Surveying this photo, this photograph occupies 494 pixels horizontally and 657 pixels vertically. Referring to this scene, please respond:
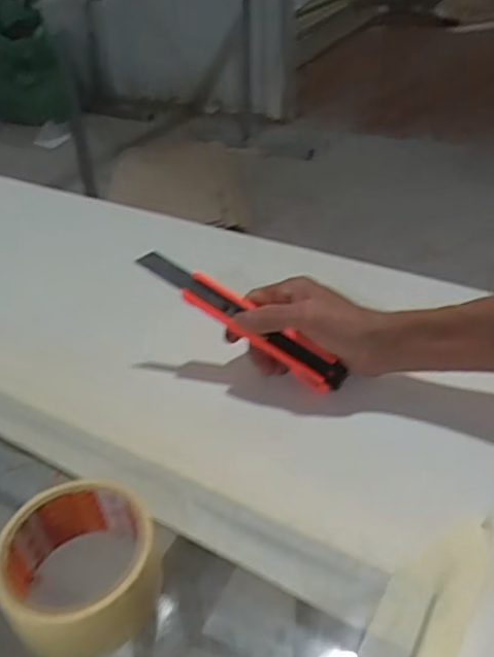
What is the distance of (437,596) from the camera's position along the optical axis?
336 millimetres

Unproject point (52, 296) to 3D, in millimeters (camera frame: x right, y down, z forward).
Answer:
(-288, -48, 869)

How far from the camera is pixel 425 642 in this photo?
31.8 cm

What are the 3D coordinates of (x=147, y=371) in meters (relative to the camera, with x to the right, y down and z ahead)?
(-0.086, 0.037, 0.511)

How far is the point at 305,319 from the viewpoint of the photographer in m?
0.442

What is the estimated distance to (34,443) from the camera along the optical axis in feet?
1.442

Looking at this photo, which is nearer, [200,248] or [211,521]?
[211,521]

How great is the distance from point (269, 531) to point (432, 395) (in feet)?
0.609

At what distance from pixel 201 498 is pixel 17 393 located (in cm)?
19.8

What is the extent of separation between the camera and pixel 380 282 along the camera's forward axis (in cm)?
64.1

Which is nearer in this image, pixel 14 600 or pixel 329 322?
pixel 14 600

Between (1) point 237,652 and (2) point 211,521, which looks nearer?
(1) point 237,652

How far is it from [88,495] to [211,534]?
0.084 meters

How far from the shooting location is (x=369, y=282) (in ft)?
2.115

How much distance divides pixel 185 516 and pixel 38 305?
59.3 cm

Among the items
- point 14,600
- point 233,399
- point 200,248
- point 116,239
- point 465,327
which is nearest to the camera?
point 14,600

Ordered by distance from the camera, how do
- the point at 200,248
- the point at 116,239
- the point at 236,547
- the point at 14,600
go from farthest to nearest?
the point at 116,239
the point at 200,248
the point at 236,547
the point at 14,600

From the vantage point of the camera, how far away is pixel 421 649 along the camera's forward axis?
0.316 m

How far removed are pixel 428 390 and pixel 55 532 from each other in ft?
0.984

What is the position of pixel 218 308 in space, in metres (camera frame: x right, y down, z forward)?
(-0.023, -0.016, 0.474)

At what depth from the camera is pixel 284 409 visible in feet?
1.535

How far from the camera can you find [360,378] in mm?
478

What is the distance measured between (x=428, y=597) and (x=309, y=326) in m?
0.195
